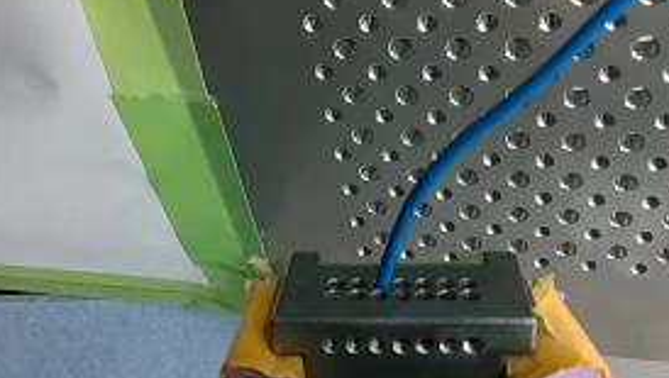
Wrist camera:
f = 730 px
Query: What's the distance from my viewpoint to the spot at pixel x=401, y=89?
A. 0.47 m
B. 0.27 m
Result: B
Query: Which is nearer in depth, the spot at pixel x=479, y=203 or the spot at pixel x=462, y=342?
A. the spot at pixel x=479, y=203
B. the spot at pixel x=462, y=342
Result: B
Query: how far away is the spot at pixel x=62, y=240 from the camera in this shot
A. 0.72 m
B. 0.41 m
Result: B
Query: Am I right that the spot at pixel x=233, y=159 is closer to the camera than the spot at pixel x=113, y=354, or not?
A. Yes
B. No
Result: A
Query: What's the distance to the spot at pixel x=523, y=189 from the camera position?
A. 0.29 m
B. 0.65 m
Result: A
